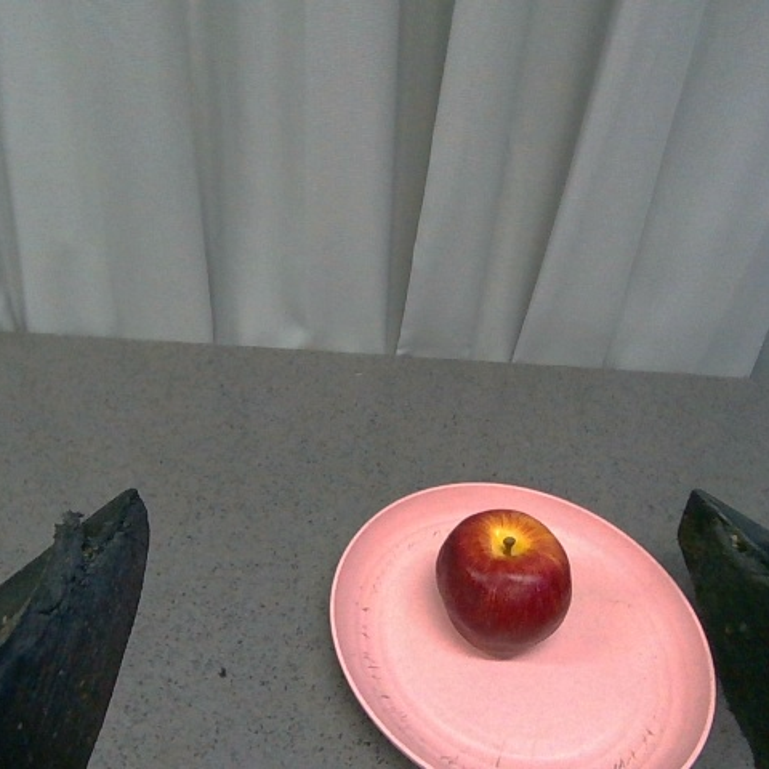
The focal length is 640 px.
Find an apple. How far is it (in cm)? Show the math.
Location: (500, 567)
Endpoints: (471, 516), (538, 643)
Span in pixels = sqrt((538 - 471)^2 + (643 - 516)^2) = 144 px
Physical span: about 7.9 cm
Depth = focal length * physical span / span in pixels = 640 * 7.9 / 144 = 35.1 cm
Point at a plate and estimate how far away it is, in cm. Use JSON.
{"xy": [614, 692], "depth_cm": 37.2}
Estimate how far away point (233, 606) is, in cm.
41.6
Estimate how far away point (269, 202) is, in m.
0.615
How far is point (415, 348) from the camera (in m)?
0.693
